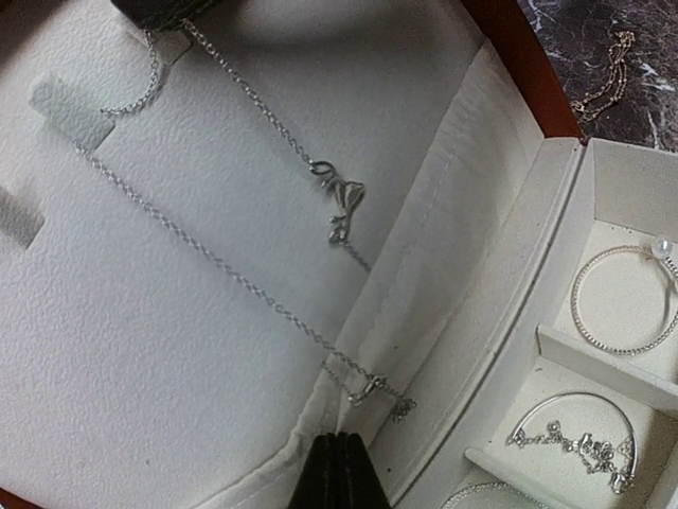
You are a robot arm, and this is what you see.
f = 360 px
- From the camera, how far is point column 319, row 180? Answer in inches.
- 3.7 in.
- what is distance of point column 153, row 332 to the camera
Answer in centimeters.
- 7.6 cm.
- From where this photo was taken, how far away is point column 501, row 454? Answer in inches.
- 5.0 in.
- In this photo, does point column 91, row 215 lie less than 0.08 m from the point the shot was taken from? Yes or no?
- Yes.
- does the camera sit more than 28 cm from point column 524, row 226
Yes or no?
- No.
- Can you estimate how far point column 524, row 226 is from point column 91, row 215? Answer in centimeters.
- 14.3 cm.
